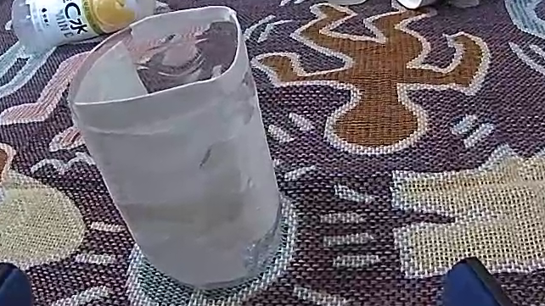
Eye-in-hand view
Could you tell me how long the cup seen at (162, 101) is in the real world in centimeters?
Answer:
11.5
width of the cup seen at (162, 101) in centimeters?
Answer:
6.1
